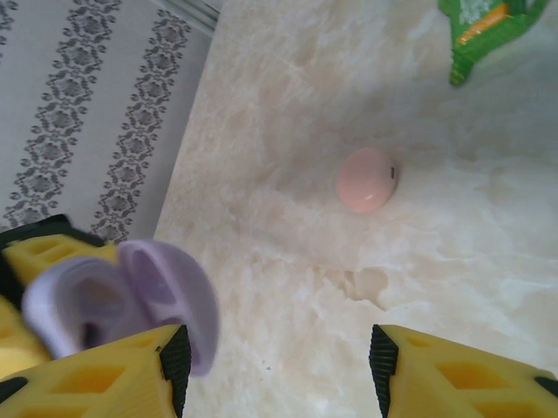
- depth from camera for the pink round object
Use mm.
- 245 mm
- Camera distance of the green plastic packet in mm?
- 204 mm
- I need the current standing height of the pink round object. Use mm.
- 21 mm
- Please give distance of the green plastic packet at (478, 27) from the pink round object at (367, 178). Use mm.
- 112 mm
